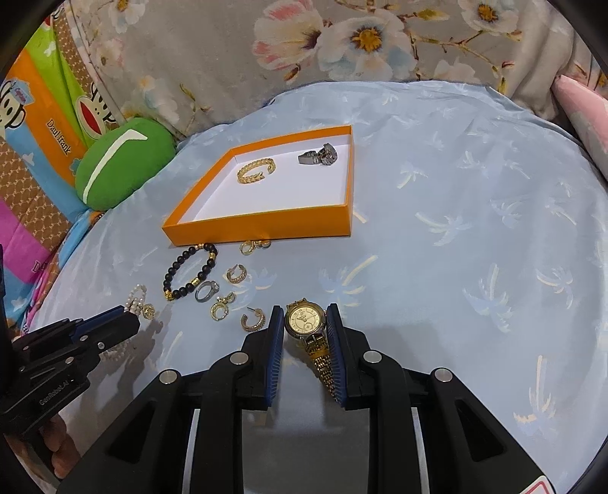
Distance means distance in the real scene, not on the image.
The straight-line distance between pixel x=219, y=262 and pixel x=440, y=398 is 20.6 cm.
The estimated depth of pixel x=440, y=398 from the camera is 5.2 cm.
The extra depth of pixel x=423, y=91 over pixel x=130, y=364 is 20.4 cm.
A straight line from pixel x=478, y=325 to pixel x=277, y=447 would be 14.0 cm long.
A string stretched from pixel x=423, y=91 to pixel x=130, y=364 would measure 63.5 cm.
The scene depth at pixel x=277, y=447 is 9.8 cm.
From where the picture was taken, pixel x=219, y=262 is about 21.5 cm away.
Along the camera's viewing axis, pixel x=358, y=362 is 7.5 cm out.
